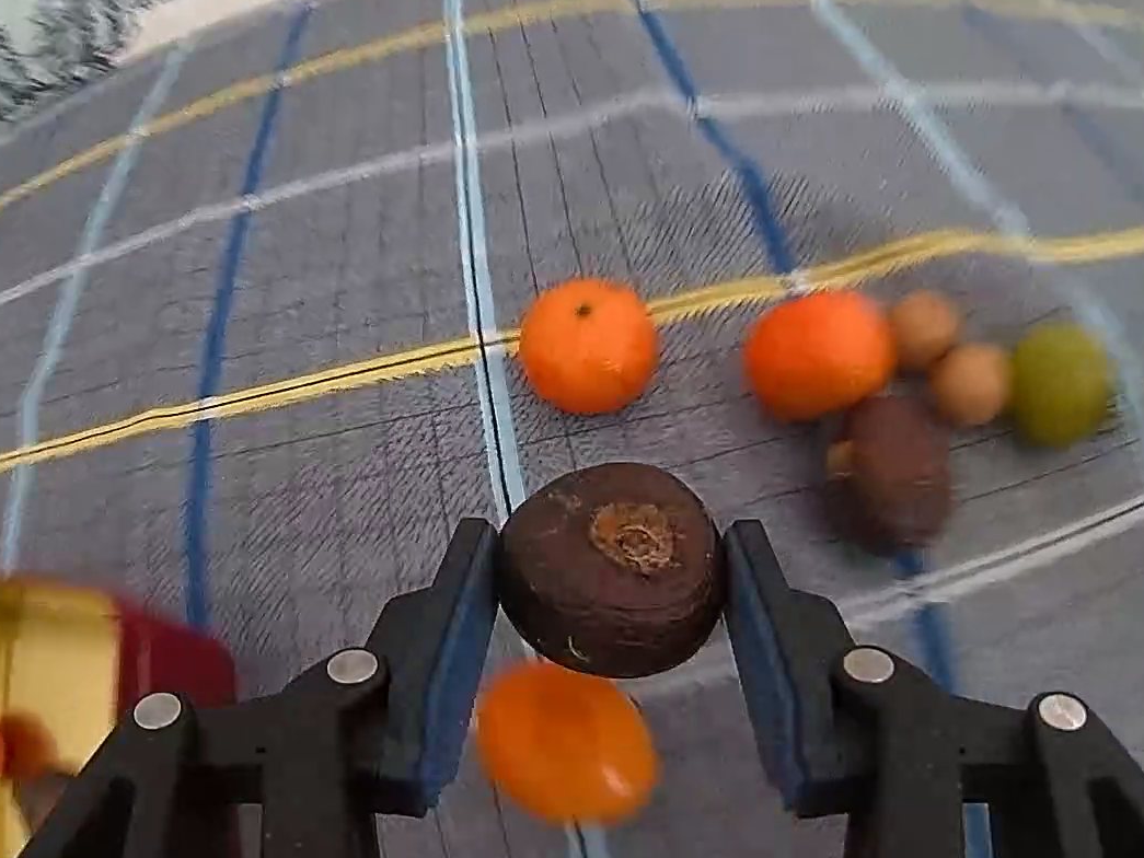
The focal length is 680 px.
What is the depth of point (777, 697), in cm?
7.2
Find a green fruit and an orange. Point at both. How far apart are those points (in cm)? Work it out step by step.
Green fruit: pixel (1063, 381), depth ≈ 16.3 cm
Orange: pixel (589, 341), depth ≈ 18.0 cm
Offset in the image plane ≈ 13.6 cm
Depth offset = 18.0 − 16.3 = 1.7 cm
Distance = √(offset in the image plane² + depth offset²) = √(13.6² + 1.7²) = 13.7 cm
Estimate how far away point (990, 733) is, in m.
0.06
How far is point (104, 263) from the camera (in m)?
0.26
